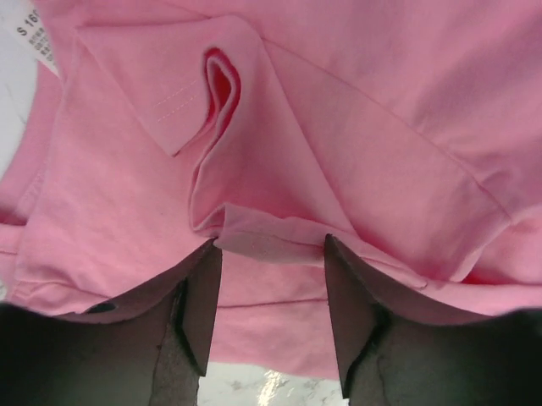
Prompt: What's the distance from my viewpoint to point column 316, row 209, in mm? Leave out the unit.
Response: 148

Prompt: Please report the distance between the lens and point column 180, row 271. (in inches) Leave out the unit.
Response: 4.0

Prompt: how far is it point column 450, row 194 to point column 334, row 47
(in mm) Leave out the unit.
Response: 90

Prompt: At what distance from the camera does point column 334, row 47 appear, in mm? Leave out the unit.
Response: 138

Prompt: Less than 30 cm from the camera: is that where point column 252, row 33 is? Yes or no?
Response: yes

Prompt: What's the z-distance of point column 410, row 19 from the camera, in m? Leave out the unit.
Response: 0.134

